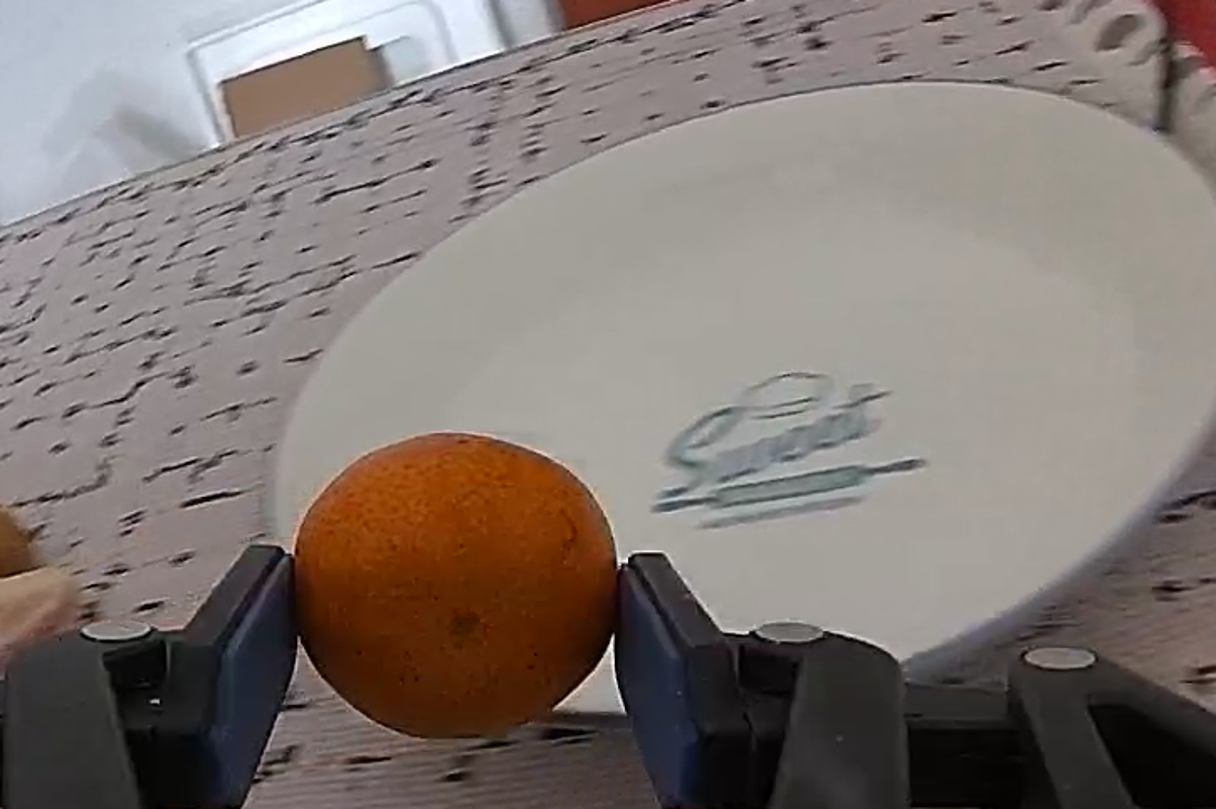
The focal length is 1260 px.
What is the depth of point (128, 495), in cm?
35.3
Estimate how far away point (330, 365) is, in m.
0.293
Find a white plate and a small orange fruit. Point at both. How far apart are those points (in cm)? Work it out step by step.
White plate: pixel (879, 353), depth ≈ 27.4 cm
Small orange fruit: pixel (459, 558), depth ≈ 12.3 cm
Difference across the image ≈ 9.5 cm
Depth difference = 27.4 - 12.3 = 15.1 cm
Straight-line distance = √(difference across the image² + depth difference²) = √(9.5² + 15.1²) = 17.8 cm
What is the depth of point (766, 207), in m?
0.318
